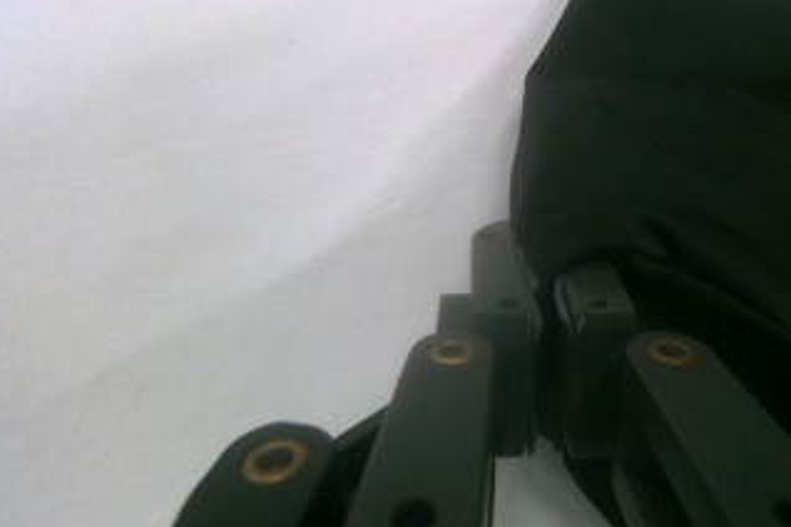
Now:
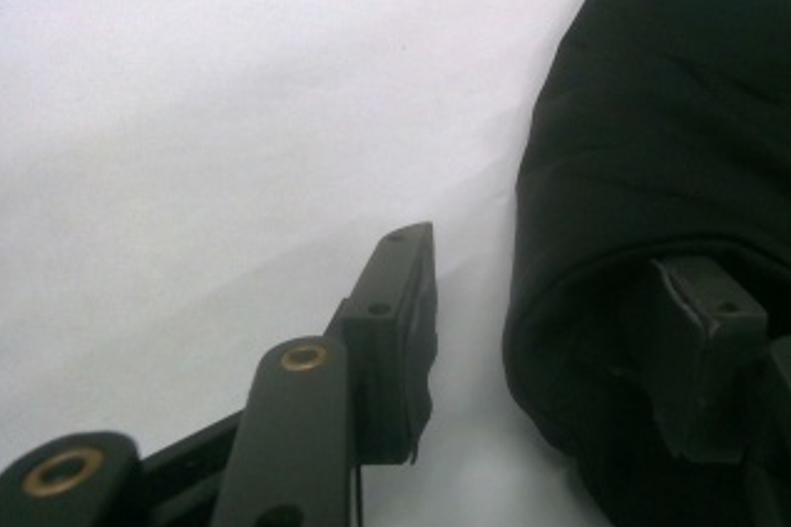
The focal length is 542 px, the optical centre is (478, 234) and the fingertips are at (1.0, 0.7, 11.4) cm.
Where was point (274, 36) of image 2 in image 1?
[140, 30]
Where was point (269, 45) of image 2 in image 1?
[134, 42]
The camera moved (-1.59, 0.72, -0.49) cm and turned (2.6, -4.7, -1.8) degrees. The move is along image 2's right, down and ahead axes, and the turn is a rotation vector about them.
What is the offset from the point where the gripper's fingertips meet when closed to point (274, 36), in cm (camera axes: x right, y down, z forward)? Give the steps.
Same point in image 1: (140, 30)
Lens distortion: small
Without the rotation = (140, 30) rotated by (-2.6, 4.7, 1.8) degrees = (209, 57)
Shift in x = 209 - 274 = -65 px
Pixels from centre = 209 - 478 = -269 px
Depth = (focal length * move right - pixels from centre * move ahead) / shift = (542 * (-1.59) - (-269) * (-0.49)) / (-65) = (-861.78 - 131.81) / (-65) = -993.59 / (-65) = 15.3 cm
Right of the camera = (x - centre x) * depth / focal length = (274 - 478) * 15.3 / 542 = -5.8 cm
Down from the camera = (y - centre y) * depth / focal length = (36 - 234) * 15.3 / 542 = -5.6 cm
Offset = (right, down, depth) - fingertips = (-5.8, -5.6, 15.3) - (1.0, 0.7, 11.4) = (-6.8, -6.3, 3.9) cm
Between the fingers? no
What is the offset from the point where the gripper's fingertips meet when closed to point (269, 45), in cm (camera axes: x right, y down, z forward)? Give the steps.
Same point in image 1: (134, 42)
Lens distortion: small
Without the rotation = (134, 42) rotated by (-2.6, 4.7, 1.8) degrees = (203, 68)
Shift in x = 203 - 269 = -66 px
Pixels from centre = 203 - 478 = -275 px
Depth = (focal length * move right - pixels from centre * move ahead) / shift = (542 * (-1.59) - (-275) * (-0.49)) / (-66) = (-861.78 - 134.75) / (-66) = -996.53 / (-66) = 15.1 cm
Right of the camera = (x - centre x) * depth / focal length = (269 - 478) * 15.1 / 542 = -5.8 cm
Down from the camera = (y - centre y) * depth / focal length = (45 - 234) * 15.1 / 542 = -5.3 cm
Offset = (right, down, depth) - fingertips = (-5.8, -5.3, 15.1) - (1.0, 0.7, 11.4) = (-6.8, -6.0, 3.7) cm
Between the fingers? no
